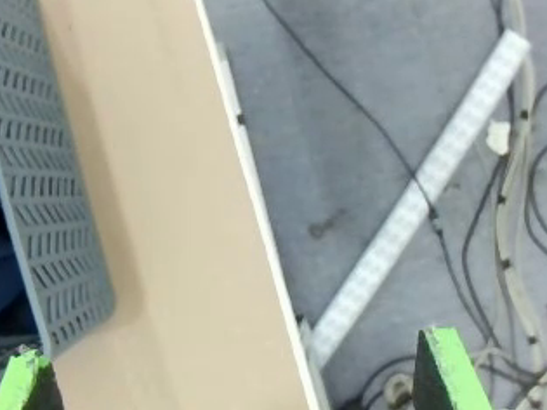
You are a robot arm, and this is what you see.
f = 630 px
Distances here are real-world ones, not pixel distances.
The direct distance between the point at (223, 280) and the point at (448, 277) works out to 93 cm.
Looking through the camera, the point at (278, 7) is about 129 cm away.
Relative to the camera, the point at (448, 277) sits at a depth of 127 cm.
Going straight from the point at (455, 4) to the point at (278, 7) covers 37 cm.
